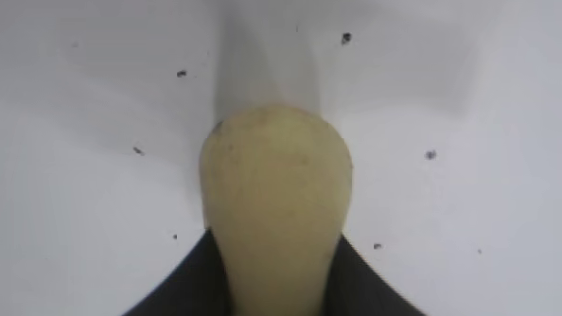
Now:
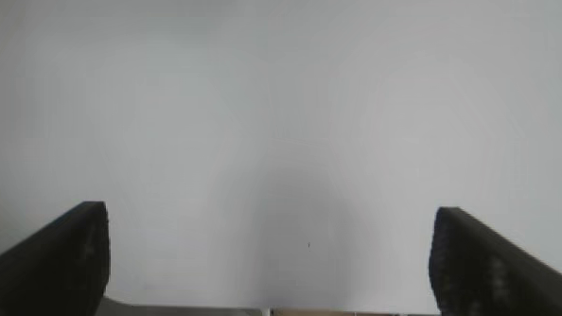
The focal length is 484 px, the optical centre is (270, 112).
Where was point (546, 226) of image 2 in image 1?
out of view
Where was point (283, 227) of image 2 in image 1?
out of view
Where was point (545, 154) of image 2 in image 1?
out of view
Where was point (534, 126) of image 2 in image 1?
out of view
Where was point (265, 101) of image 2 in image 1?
out of view
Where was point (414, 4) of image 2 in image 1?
out of view
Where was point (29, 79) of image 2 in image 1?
out of view
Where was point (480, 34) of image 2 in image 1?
out of view
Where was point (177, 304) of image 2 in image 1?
out of view
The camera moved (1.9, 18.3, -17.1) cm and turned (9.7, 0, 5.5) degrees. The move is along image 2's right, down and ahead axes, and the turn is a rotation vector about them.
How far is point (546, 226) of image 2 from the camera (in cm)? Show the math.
Same point in image 1: out of view, so can't triangulate
Estimated depth ~ 33.6 cm
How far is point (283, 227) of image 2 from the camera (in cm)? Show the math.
Same point in image 1: out of view, so can't triangulate
Estimated depth ~ 34.3 cm
